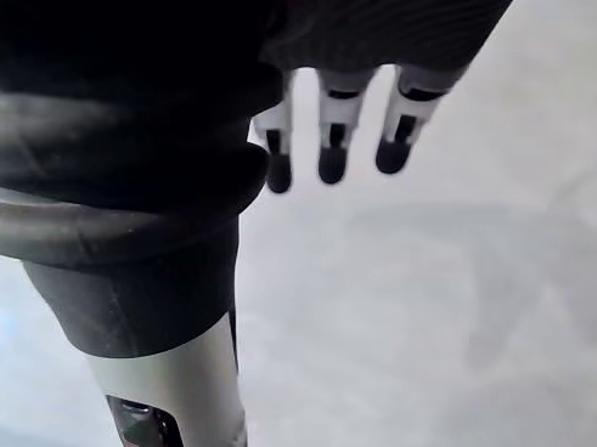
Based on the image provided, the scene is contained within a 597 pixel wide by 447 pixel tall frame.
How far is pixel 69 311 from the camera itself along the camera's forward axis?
0.197ft

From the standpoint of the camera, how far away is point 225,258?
0.07m

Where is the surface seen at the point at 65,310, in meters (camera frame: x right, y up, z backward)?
(-0.038, -0.014, -0.060)

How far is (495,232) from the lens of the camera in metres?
0.29

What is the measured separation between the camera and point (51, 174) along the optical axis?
4.8 cm

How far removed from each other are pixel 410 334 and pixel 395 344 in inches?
0.54

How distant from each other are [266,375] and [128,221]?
0.743 feet

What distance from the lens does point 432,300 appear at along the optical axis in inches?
11.06

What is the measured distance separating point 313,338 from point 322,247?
0.07m

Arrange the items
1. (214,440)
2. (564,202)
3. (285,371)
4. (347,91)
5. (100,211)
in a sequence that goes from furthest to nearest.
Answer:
(564,202) → (285,371) → (347,91) → (214,440) → (100,211)

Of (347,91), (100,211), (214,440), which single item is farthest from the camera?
(347,91)

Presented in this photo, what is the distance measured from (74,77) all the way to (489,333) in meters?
0.32

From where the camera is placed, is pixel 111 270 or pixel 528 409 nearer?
pixel 111 270

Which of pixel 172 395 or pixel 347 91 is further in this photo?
pixel 347 91

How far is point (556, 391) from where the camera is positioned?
299mm

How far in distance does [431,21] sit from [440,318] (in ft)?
0.81

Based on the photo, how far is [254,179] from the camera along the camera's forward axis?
6.4 cm

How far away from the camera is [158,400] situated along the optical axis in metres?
0.07

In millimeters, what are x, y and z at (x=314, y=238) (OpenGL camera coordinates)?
(12, -11, -264)

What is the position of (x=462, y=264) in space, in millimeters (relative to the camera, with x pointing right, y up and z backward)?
(129, -32, -287)

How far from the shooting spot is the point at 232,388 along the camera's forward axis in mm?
81

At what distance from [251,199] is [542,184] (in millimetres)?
321
